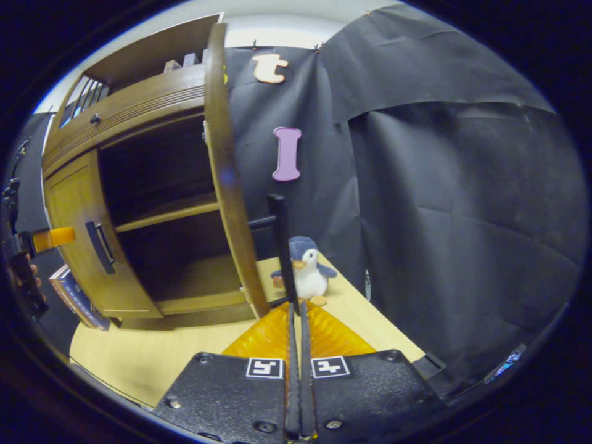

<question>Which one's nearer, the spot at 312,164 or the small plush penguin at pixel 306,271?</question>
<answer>The small plush penguin at pixel 306,271</answer>
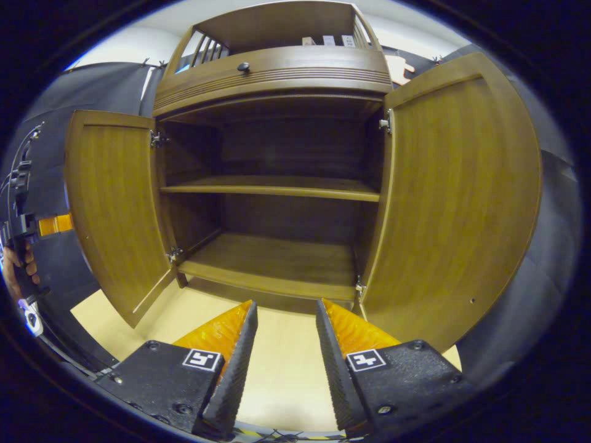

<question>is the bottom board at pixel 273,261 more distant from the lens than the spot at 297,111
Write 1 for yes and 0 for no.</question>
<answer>1</answer>
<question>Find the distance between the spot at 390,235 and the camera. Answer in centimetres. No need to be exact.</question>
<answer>Approximately 31 cm</answer>
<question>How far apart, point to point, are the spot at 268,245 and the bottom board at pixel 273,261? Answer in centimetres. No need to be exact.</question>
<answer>Approximately 12 cm</answer>
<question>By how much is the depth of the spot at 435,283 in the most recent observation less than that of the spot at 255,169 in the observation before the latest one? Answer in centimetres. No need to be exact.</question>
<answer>77 cm</answer>
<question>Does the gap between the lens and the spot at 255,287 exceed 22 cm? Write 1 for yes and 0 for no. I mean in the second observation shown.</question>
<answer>1</answer>
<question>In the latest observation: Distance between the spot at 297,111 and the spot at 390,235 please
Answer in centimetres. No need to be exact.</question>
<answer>Approximately 40 cm</answer>
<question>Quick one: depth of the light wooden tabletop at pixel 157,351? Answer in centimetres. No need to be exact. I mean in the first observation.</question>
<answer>Approximately 34 cm</answer>
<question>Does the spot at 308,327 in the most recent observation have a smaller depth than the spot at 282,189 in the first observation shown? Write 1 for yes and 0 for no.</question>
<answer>1</answer>
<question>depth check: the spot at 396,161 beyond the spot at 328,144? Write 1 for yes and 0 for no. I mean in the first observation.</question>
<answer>0</answer>
